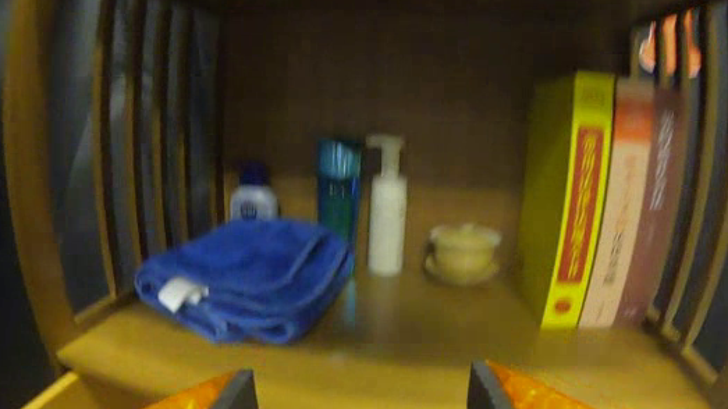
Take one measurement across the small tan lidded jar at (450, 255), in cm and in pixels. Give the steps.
Actual size ≈ 9.4 cm
Edge pixels: (423, 255), (499, 255)
Size in pixels = 499 - 423 = 76 px
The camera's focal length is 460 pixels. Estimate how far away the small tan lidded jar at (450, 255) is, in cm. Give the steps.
Distance from the camera = focal length · actual size / size in pixels = 460 · 9.4 / 76 = 56.9 cm
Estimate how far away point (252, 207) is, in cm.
60.4
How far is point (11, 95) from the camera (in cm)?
27.4
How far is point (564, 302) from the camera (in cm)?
42.2
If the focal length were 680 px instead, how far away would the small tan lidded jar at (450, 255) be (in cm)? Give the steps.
Distance from the camera = focal length · actual size / size in pixels = 680 · 9.4 / 76 = 84.1 cm
